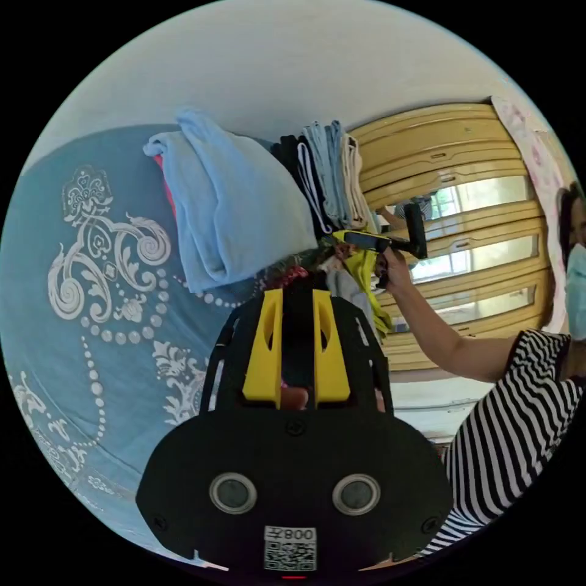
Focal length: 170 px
Operator: Which is further off, pixel (401, 227) or pixel (160, 377)?
Robot: Pixel (401, 227), I'd say.
Operator: Determine whether pixel (231, 393) or pixel (368, 260) is closer to the camera.
Robot: Pixel (231, 393), by the look of it.
Operator: How far is pixel (192, 289) from me, looking through this camera in mm?
Robot: I'd say 244 mm.
Operator: Pixel (169, 375) — depth in mm?
Robot: Close to 252 mm.
Operator: Camera-to-pixel (167, 399) range in mm?
Robot: Looks like 234 mm.
Operator: What's the length of the vector from pixel (160, 377) to pixel (401, 227) in mm?
Robot: Around 1343 mm, point to point.
Operator: Taking depth into account, what's the distance between pixel (368, 260) and pixel (192, 289) in mm?
Robot: roughly 649 mm
